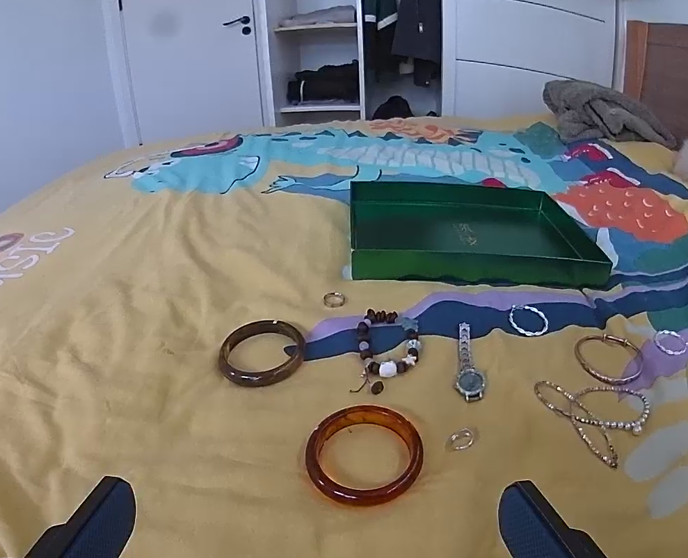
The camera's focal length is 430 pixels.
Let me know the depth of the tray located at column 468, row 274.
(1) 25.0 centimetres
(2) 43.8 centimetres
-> 2
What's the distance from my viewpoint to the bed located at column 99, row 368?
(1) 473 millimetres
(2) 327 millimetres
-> 2
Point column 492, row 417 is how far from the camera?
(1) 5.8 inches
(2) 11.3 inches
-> 2
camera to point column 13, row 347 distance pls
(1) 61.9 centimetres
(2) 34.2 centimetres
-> 2
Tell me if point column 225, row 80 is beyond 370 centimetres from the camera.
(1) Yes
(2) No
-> 2
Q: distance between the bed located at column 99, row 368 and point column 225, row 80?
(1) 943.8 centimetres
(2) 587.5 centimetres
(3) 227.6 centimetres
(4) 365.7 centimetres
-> 3
